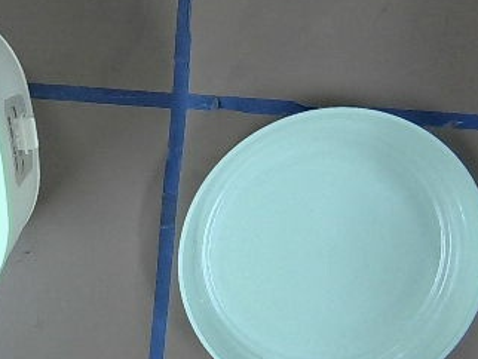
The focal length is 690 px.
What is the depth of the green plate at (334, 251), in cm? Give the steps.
Physical size ≈ 20.3 cm
Edges: (194, 327), (475, 187)
Size in the image = √((475 − 194)² + (327 − 187)²) = 314 px
Distance from the camera = focal length × physical size ÷ size in the image = 690 × 20.3 ÷ 314 = 44.6 cm
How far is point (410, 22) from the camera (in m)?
0.437
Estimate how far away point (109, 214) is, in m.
0.463
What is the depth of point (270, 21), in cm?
43.8
